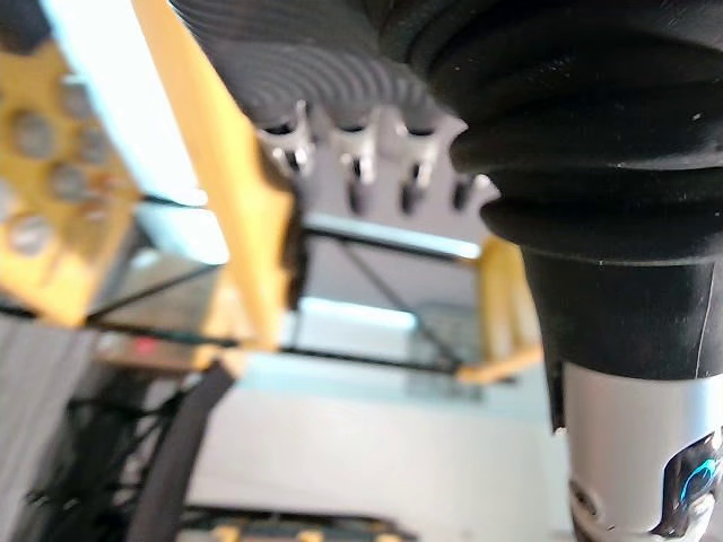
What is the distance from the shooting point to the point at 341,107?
10.0cm

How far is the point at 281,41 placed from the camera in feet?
0.257

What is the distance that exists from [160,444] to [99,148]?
86.0cm

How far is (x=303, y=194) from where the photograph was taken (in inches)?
6.48

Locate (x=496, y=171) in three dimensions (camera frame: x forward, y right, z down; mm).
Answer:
(64, 24, -21)

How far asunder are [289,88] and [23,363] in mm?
1506

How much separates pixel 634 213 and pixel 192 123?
1.214 ft

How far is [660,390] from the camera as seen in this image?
2.63 inches

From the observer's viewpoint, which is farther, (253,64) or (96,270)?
(96,270)

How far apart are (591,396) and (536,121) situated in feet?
0.213

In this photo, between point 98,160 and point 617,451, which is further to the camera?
point 98,160

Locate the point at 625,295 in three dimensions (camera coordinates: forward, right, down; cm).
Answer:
(6.1, 4.5, 0.3)

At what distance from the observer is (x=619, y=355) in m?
0.071

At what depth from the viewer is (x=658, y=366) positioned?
0.215ft

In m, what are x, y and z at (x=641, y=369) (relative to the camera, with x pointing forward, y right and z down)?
(0.069, 0.054, 0.018)

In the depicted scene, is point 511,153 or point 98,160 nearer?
point 511,153

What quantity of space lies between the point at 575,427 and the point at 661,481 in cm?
1.9

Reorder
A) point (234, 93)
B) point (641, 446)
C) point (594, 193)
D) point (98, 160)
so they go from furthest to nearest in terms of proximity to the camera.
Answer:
point (98, 160) → point (234, 93) → point (641, 446) → point (594, 193)

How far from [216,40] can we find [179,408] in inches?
50.23

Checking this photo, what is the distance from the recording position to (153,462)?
3.320 ft

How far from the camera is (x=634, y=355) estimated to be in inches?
2.68

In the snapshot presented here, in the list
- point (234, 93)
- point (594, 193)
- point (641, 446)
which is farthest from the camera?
point (234, 93)

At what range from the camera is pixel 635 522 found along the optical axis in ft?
0.276
